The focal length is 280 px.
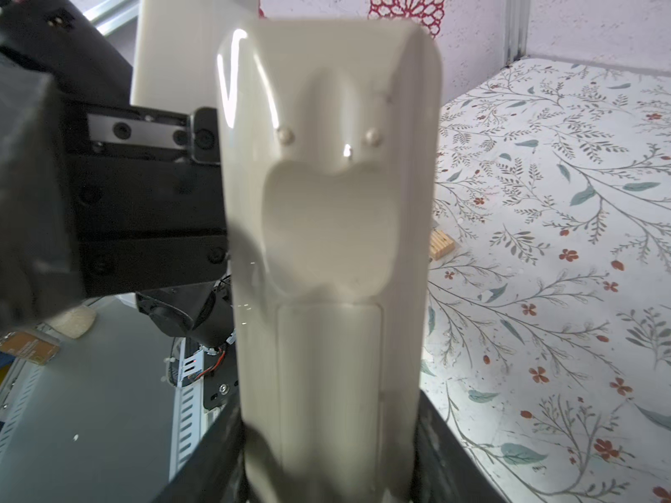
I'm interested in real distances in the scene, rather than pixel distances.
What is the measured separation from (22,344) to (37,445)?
20.0 centimetres

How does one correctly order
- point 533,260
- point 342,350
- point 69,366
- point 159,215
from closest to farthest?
point 342,350, point 159,215, point 533,260, point 69,366

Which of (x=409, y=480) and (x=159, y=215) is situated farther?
(x=159, y=215)

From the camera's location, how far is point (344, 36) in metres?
0.052

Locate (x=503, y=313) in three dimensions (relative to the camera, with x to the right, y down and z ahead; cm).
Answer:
(17.9, 6.1, 30.5)

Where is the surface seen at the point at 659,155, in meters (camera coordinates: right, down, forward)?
(0.397, -0.110, 0.349)

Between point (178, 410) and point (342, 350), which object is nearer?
point (342, 350)

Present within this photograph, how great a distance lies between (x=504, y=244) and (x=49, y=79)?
1.320 ft

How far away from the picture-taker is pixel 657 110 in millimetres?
392

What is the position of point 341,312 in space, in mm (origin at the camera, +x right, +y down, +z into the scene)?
(1, 12, 62)

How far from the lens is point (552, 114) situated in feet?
1.523

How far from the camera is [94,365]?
0.507m

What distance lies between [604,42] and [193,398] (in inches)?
34.48

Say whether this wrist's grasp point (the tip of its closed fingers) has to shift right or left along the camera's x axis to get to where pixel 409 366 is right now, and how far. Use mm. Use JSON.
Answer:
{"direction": "right", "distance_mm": 20}

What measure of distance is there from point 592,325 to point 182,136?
35.9 cm

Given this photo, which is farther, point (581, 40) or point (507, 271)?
point (581, 40)

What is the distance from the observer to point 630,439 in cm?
21.9

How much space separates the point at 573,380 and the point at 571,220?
0.596 feet

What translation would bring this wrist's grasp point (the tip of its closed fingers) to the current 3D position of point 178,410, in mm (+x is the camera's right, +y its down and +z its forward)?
(-209, 152, 283)

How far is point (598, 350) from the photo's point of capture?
25.7 cm

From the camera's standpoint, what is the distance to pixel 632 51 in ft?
1.568

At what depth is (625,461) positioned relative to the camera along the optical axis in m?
0.213

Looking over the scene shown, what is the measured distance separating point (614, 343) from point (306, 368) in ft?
1.058

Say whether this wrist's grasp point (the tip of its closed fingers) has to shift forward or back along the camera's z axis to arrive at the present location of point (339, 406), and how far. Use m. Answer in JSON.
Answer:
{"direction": "back", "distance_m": 0.029}

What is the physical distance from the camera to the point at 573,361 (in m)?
0.259

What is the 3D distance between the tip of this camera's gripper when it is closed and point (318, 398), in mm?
33

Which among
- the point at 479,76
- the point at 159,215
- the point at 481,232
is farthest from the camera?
the point at 479,76
